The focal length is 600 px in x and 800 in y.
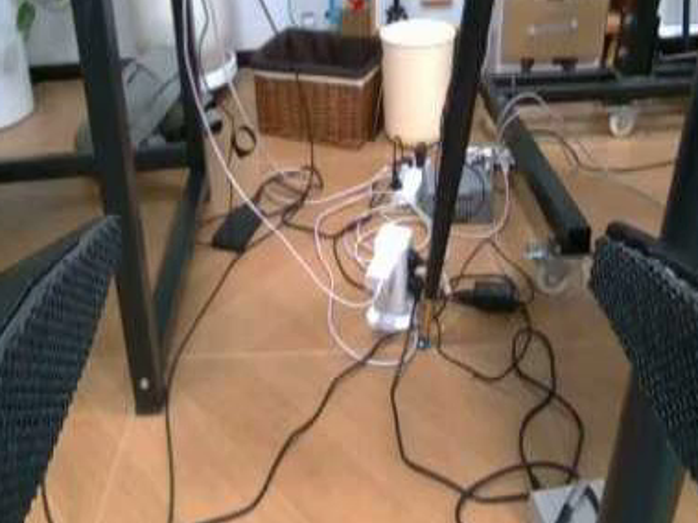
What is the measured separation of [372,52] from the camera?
6.900 feet

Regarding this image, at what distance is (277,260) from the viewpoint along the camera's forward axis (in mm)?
1514

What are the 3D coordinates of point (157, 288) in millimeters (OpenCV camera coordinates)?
(-427, 45, 1308)

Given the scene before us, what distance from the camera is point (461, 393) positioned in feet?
3.856

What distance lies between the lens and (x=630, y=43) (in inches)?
77.68

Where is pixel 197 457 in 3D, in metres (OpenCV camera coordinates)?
(-0.270, 0.263, 1.061)

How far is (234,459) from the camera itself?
3.466ft

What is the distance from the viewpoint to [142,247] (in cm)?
102.2

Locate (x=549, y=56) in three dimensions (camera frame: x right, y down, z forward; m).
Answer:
(0.721, -0.554, 2.173)

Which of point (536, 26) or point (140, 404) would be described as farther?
point (536, 26)

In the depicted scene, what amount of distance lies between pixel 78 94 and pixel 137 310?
1707 mm

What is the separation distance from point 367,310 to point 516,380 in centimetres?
34.0

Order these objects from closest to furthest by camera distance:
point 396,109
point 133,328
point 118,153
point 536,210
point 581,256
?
1. point 118,153
2. point 133,328
3. point 581,256
4. point 536,210
5. point 396,109

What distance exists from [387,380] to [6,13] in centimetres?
182.3

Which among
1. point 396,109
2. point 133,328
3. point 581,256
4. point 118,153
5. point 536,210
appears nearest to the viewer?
point 118,153

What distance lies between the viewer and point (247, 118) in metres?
2.186

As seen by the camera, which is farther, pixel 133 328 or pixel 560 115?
pixel 560 115

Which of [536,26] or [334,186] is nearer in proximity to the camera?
[334,186]

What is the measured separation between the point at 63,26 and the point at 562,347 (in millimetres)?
2258

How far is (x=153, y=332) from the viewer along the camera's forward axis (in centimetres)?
109.0

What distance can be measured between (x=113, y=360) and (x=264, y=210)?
0.583 metres

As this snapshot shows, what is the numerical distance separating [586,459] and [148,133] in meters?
1.421

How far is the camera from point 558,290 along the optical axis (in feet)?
4.528
